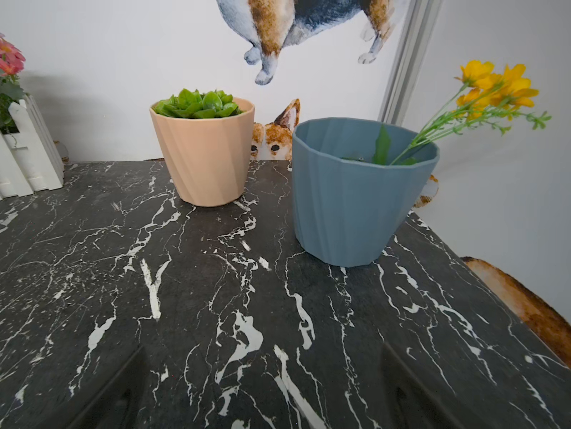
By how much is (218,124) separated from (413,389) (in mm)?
278

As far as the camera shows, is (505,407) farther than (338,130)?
No

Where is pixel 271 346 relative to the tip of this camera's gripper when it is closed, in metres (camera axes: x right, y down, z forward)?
(-0.005, 0.052, 0.106)

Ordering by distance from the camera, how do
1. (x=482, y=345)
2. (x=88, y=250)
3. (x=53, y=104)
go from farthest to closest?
1. (x=53, y=104)
2. (x=88, y=250)
3. (x=482, y=345)

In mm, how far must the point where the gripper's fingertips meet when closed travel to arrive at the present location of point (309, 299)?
153

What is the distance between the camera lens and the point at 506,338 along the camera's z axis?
23.2cm

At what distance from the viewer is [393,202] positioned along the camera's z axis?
22.3cm

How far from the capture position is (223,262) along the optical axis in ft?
0.88

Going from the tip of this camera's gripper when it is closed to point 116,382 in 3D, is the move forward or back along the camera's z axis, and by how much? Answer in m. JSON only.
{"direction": "back", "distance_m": 0.029}

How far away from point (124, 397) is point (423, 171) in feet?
0.76

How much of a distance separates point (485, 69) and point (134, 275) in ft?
1.28

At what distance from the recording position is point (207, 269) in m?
0.26

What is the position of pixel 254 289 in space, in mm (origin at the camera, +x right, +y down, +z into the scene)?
(-33, 72, 244)

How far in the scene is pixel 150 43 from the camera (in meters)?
0.40

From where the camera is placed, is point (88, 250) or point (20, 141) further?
point (20, 141)

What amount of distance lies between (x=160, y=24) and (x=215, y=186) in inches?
11.46

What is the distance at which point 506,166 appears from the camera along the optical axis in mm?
313

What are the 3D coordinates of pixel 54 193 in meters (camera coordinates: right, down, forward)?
(-0.367, -0.030, 0.347)

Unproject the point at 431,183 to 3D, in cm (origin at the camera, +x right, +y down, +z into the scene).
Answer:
(24.7, -4.8, 43.6)

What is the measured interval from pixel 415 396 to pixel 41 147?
0.51m

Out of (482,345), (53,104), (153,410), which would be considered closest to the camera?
(153,410)

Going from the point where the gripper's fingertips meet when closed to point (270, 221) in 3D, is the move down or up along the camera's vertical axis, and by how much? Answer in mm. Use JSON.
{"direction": "up", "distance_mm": 42}

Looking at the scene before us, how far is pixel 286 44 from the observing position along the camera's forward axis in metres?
0.44

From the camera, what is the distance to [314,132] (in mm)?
295

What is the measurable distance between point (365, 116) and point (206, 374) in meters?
0.52

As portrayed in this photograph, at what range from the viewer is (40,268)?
0.24m

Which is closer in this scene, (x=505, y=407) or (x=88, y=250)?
(x=505, y=407)
